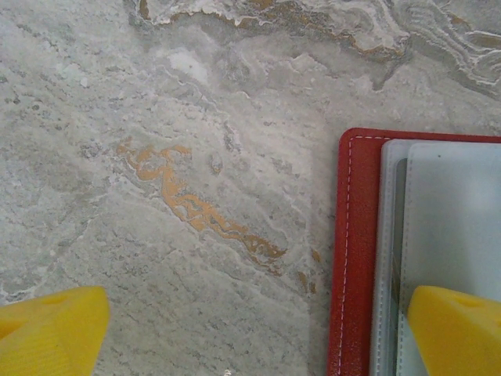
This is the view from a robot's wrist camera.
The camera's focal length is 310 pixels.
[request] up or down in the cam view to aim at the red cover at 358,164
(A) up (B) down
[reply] (A) up
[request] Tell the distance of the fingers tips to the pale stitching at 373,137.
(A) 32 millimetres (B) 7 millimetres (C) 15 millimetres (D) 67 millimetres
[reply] (D) 67 millimetres
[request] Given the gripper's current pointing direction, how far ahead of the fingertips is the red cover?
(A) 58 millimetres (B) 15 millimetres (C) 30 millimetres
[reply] (C) 30 millimetres
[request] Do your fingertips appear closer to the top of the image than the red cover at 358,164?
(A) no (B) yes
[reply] (A) no
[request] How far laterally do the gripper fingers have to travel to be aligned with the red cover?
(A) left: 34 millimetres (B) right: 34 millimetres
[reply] (B) right: 34 millimetres
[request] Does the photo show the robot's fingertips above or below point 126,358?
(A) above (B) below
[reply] (A) above
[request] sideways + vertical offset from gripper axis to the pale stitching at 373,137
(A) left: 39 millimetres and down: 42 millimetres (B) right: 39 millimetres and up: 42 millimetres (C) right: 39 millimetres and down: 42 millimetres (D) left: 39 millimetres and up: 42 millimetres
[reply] (B) right: 39 millimetres and up: 42 millimetres
